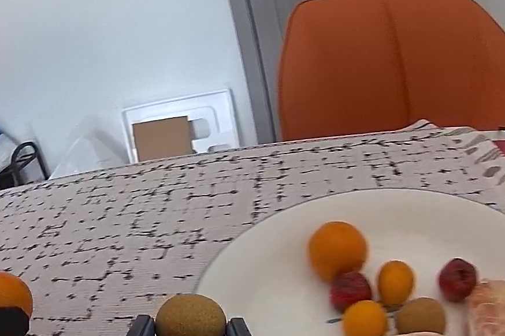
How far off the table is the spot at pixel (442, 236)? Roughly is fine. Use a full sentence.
Measured up from the table, the spot at pixel (442, 236) is at 20 millimeters.

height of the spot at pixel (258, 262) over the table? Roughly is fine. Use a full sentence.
Measured up from the table, the spot at pixel (258, 262) is at 24 millimeters.

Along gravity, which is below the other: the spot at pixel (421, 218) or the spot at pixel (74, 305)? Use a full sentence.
Of the spot at pixel (421, 218) and the spot at pixel (74, 305), the spot at pixel (74, 305) is lower.

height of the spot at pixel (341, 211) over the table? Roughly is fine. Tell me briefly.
The spot at pixel (341, 211) is 30 millimeters above the table.

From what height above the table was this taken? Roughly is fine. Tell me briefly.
The lens's height over the table is 180 millimeters.

